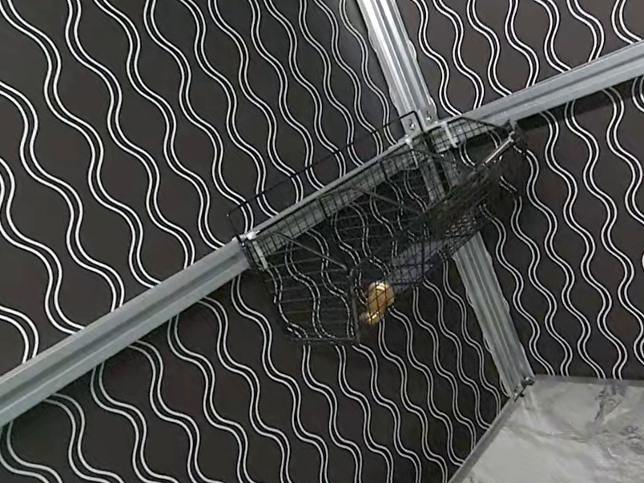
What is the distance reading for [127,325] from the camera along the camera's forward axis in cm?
50.5

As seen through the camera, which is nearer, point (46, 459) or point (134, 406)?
point (46, 459)

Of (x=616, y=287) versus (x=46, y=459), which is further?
(x=616, y=287)

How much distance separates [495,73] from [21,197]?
0.57 meters

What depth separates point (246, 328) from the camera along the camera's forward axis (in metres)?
0.61

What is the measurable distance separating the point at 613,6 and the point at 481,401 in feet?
1.81

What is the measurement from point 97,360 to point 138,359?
0.06m

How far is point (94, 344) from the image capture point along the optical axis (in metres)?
0.49

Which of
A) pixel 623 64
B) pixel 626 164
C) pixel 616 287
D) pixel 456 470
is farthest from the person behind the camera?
pixel 456 470

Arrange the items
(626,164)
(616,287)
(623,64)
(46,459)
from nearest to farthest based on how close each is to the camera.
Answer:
(46,459)
(623,64)
(626,164)
(616,287)

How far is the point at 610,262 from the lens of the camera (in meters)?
0.71

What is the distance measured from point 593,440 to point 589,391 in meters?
0.10

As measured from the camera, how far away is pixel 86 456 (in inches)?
19.46

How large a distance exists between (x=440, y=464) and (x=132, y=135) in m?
0.58

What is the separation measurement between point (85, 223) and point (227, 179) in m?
0.16

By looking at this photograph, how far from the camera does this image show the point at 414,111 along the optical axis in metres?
0.79

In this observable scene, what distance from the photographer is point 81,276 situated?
510mm

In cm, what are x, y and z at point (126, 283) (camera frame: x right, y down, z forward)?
(-18.8, 3.9, 53.4)

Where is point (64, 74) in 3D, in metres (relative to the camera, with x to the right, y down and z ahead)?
(-0.238, -0.144, 0.522)

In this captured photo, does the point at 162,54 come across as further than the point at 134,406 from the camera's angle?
Yes

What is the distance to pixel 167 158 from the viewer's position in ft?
1.88

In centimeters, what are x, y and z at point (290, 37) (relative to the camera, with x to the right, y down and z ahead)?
(-3.8, -23.9, 69.2)

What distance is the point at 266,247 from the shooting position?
1.955 ft
